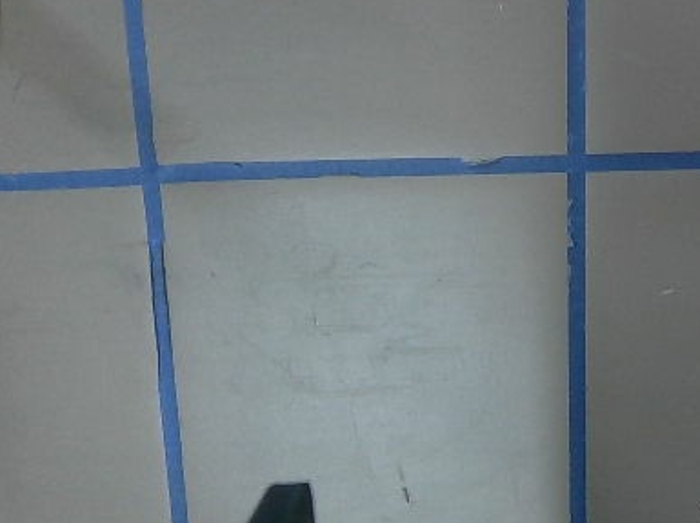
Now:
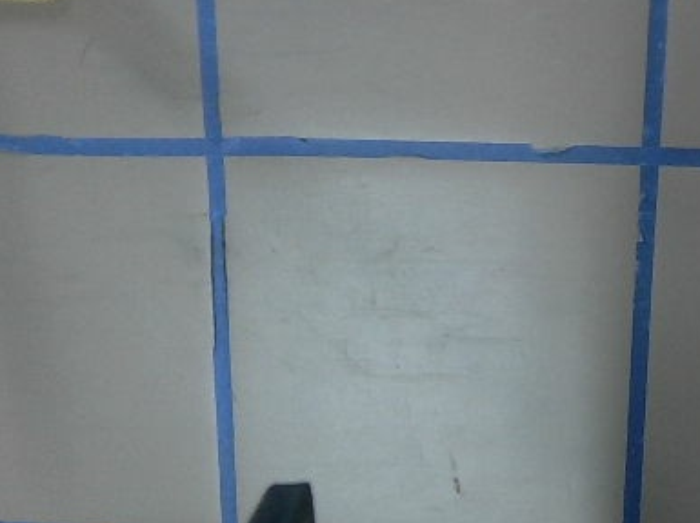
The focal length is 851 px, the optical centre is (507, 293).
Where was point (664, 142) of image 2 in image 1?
[589, 149]
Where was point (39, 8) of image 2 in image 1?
out of view
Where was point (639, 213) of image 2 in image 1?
[567, 219]
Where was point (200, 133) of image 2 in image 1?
[136, 163]
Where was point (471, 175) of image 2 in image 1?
[404, 190]
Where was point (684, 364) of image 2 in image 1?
[620, 362]
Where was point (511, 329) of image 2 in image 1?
[451, 338]
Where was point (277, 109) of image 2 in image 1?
[210, 135]
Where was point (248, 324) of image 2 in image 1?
[192, 347]
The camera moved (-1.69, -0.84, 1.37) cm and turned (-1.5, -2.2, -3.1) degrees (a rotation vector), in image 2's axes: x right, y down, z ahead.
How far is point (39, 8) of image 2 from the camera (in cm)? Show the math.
Match in image 1: out of view, so can't triangulate
Depth by eye ≈ 46.1 cm
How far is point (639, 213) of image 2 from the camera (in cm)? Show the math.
Match in image 1: (567, 219)
Lens distortion: small
With the camera's turn undone = (567, 219) rotated by (1.5, 2.2, 3.1) degrees = (605, 200)
Shift in x = 605 − 639 = -34 px
Pixels from centre = 605 − 507 = 98 px
Depth = (focal length × move right − pixels from centre × move ahead) / shift = (851 × (-1.69) − 98 × 1.37) / (-34) = (-1438.19 − 134.26) / (-34) = -1572.45 / (-34) = 46.2 cm
